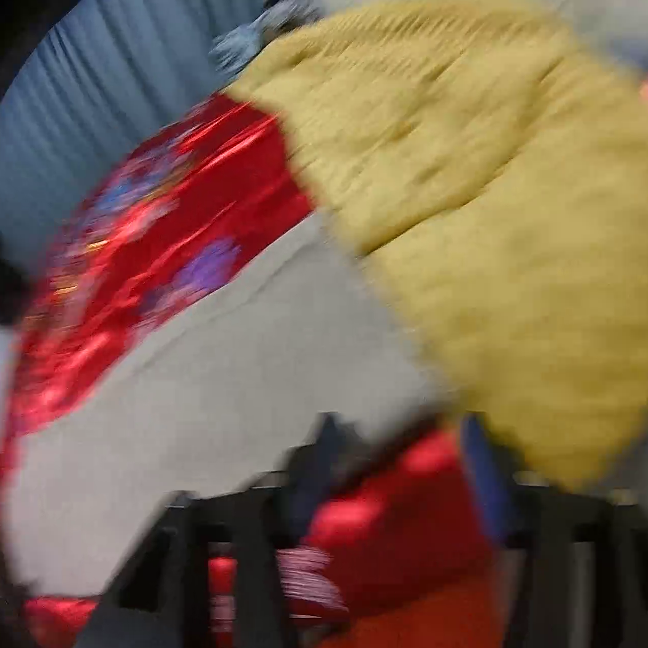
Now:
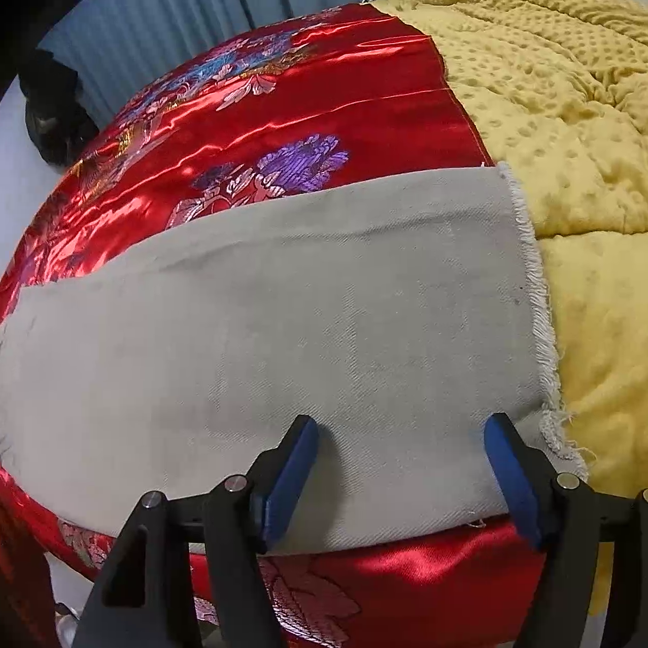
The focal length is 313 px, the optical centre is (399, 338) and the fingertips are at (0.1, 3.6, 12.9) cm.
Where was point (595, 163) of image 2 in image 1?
[412, 169]
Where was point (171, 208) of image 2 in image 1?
[127, 333]
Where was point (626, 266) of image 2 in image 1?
[444, 236]
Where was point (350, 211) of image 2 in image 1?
[247, 288]
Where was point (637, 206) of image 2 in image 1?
[448, 189]
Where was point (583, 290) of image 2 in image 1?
[411, 269]
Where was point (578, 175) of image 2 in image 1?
[396, 188]
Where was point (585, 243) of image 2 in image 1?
[411, 235]
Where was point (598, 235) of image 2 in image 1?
[422, 224]
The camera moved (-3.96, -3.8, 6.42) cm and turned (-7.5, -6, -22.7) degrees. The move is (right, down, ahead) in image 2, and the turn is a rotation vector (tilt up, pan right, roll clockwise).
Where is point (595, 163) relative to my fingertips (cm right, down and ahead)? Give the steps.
Same point in image 1: (412, 169)
Lens distortion: too large to triangulate
Estimated depth: about 17.7 cm
Right of the camera: about 15.1 cm
Down from the camera: about -13.5 cm
Offset = (right, down, depth) - fingertips = (15.1, -13.5, 17.7) - (0.1, 3.6, 12.9) = (15.0, -17.1, 4.8) cm
Would the fingertips close on that exact spot? no
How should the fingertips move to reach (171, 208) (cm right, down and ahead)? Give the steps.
Same point in image 1: (127, 333)
Lens distortion: too large to triangulate
Estimated depth: about 18.9 cm
Right of the camera: about -18.7 cm
Down from the camera: about -10.7 cm
Offset = (right, down, depth) - fingertips = (-18.7, -10.7, 18.9) - (0.1, 3.6, 12.9) = (-18.8, -14.3, 6.0) cm
Would the fingertips close on that exact spot? no
